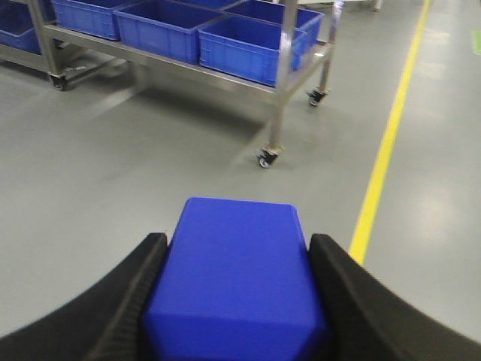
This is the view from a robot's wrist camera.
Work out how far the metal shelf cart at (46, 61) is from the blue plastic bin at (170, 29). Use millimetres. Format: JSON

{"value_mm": 931}

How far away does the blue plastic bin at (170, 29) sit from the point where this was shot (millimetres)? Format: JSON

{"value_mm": 1708}

